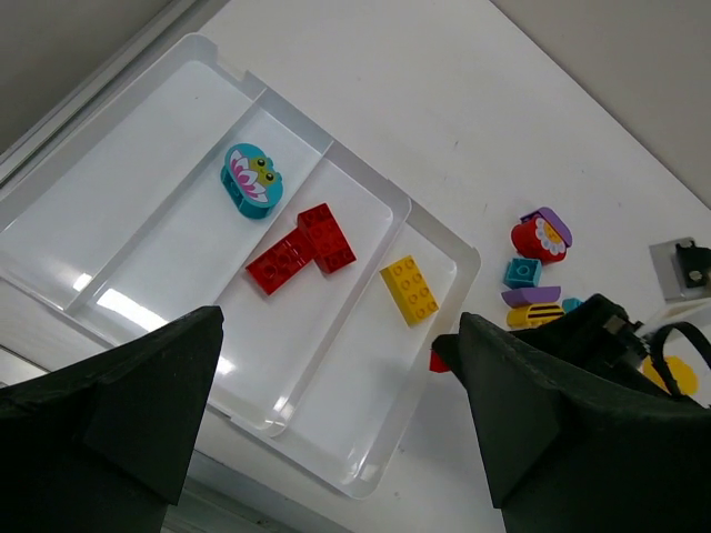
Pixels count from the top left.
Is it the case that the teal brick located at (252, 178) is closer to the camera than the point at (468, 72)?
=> Yes.
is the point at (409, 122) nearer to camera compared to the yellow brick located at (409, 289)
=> No.
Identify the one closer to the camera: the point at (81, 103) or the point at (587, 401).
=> The point at (587, 401).
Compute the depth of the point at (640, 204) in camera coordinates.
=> 26.4 inches.
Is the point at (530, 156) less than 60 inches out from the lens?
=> Yes.
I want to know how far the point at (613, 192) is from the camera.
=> 25.6 inches.
